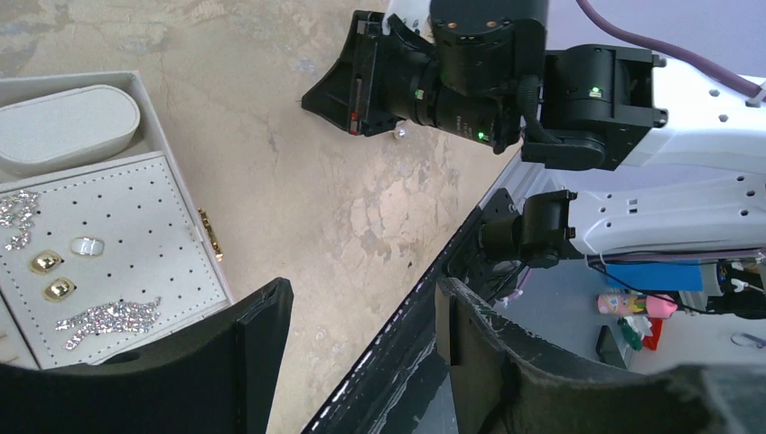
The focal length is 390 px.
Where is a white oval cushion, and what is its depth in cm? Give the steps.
Location: (68, 128)
Endpoints: (59, 93), (75, 165)
Span in pixels = sqrt((75 - 59)^2 + (165 - 93)^2) = 74 px
True span ≈ 3.9 cm
Distance = focal length * true span / span in pixels = 390 * 3.9 / 74 = 20.6 cm
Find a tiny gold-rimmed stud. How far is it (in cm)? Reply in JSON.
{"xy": [46, 261], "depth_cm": 20.5}
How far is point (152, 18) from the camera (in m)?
0.33
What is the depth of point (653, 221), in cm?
38.6
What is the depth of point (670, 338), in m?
2.55
